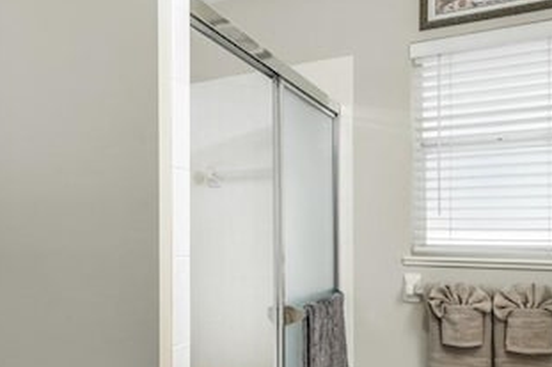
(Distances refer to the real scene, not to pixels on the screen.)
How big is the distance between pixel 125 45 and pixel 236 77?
2.10 feet

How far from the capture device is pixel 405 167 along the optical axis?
2.76m

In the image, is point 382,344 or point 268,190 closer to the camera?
point 268,190

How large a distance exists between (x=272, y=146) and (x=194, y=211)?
23.1 inches

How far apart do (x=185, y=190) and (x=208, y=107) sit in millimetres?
481

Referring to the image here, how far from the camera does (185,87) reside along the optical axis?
130 centimetres

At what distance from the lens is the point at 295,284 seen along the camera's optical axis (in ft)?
7.39

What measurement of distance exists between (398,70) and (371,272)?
952mm

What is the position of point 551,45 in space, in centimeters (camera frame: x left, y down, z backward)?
(-109, -55, -261)

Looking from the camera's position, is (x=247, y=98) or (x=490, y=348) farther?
(x=490, y=348)

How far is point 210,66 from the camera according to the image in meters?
1.68

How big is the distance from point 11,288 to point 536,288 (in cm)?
208

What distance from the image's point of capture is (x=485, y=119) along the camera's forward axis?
8.75ft

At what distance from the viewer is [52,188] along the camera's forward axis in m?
1.29

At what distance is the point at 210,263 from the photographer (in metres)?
1.64

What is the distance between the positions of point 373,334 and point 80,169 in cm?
190

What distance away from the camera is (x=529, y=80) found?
8.62 ft

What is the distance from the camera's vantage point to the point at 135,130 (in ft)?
3.99

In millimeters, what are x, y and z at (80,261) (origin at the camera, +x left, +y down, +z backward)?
(461, 184, -1248)

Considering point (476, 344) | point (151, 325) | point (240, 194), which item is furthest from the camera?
point (476, 344)

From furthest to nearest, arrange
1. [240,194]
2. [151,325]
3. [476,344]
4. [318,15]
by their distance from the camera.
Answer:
[318,15] > [476,344] > [240,194] > [151,325]

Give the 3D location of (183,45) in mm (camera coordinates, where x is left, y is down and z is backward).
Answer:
(219, -319, -1297)
